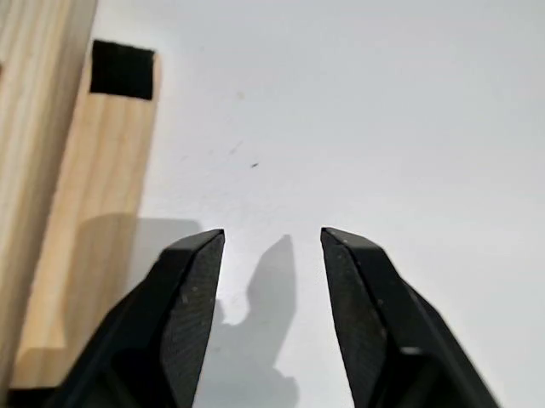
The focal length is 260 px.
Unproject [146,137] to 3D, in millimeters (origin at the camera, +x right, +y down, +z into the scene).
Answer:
(-54, -36, 112)

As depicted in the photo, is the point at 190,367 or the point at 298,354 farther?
the point at 298,354

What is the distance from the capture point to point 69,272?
0.10 metres

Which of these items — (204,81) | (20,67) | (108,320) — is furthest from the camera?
(204,81)

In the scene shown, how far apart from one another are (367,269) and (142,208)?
3.65 inches

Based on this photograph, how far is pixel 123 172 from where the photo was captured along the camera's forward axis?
0.11m

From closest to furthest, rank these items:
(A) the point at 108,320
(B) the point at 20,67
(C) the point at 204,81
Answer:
(A) the point at 108,320 → (B) the point at 20,67 → (C) the point at 204,81

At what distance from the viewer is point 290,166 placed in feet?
0.43

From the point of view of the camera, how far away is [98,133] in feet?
0.35

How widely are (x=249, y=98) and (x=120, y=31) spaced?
6.2cm

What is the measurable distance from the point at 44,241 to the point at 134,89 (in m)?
0.07

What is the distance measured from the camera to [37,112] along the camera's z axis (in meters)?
0.09

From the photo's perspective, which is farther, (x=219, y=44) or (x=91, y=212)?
(x=219, y=44)

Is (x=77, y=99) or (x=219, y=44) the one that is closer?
(x=77, y=99)

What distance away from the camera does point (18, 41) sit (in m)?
0.09

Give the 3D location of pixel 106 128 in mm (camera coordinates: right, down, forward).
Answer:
(-68, -38, 107)

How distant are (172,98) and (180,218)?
2.22 inches

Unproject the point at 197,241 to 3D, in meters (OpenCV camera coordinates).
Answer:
(-0.023, 0.007, 0.080)

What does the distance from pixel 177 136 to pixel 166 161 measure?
13 mm

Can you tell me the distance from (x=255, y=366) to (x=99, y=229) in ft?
0.28

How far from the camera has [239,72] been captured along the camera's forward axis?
0.13m

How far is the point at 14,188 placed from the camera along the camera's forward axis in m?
0.08

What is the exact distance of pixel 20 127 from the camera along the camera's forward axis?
0.278 feet
